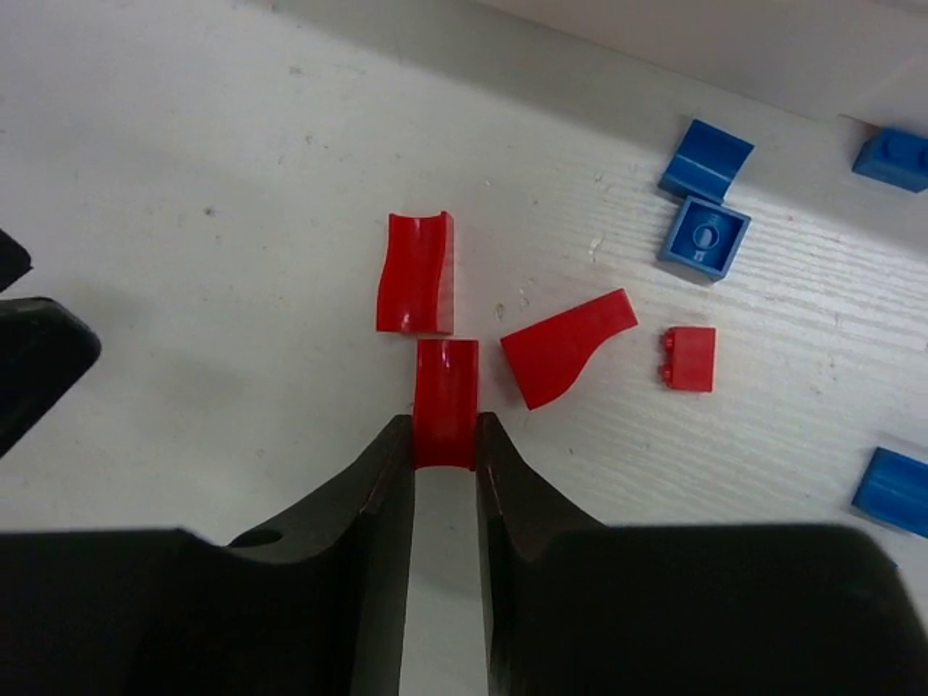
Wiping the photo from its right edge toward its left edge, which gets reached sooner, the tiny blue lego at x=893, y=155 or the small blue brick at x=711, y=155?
the tiny blue lego
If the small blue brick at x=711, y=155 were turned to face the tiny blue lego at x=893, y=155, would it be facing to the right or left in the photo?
right
